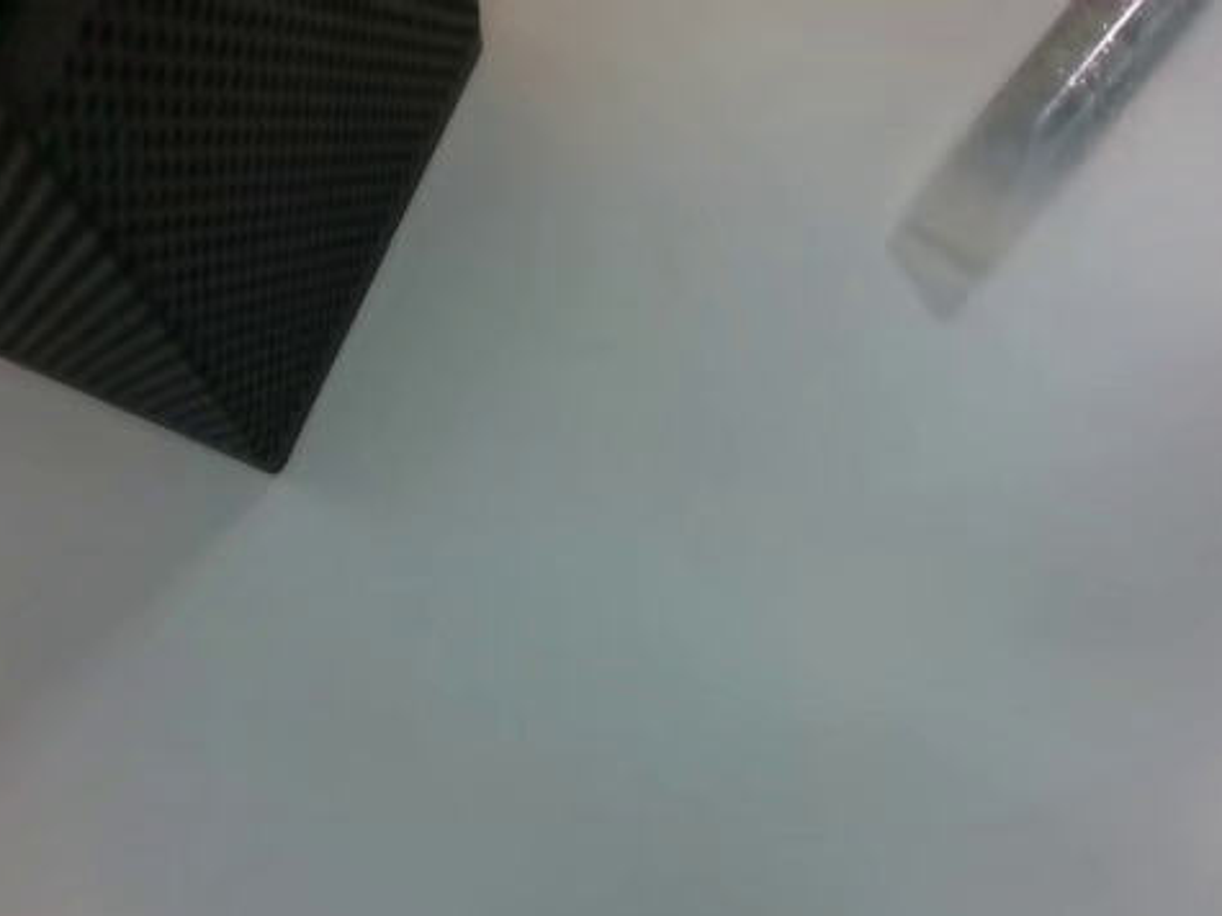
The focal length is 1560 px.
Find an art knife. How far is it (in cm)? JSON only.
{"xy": [1053, 117], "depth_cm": 21.8}
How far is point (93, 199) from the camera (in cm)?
13.5
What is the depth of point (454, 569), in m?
0.215
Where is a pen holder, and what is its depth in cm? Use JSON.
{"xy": [91, 209], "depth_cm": 13.6}
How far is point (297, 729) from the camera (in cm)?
21.2
